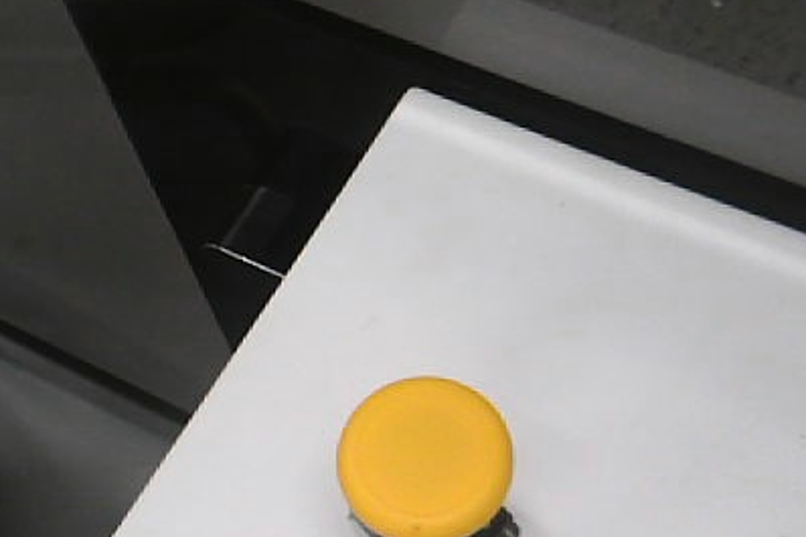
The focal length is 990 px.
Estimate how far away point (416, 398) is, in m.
0.216
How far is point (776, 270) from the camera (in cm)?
31.1
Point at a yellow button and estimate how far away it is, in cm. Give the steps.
Location: (426, 448)
Endpoints: (339, 462), (511, 462)
Span in the image = 511 - 339 = 172 px
True span: about 3.7 cm
Distance from the camera = focal length * true span / span in the image = 990 * 3.7 / 172 = 21.3 cm
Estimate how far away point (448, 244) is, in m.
0.320
